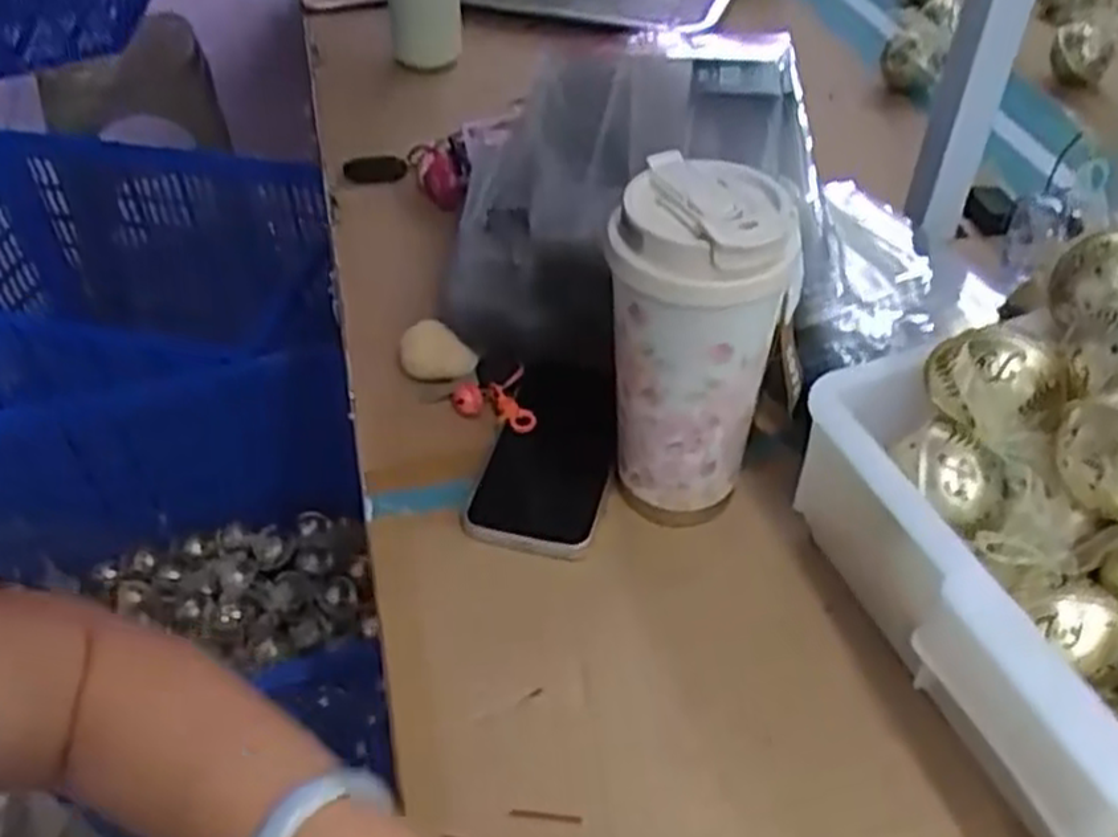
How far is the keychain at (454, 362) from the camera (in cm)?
59.8
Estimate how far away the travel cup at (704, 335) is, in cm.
49.4
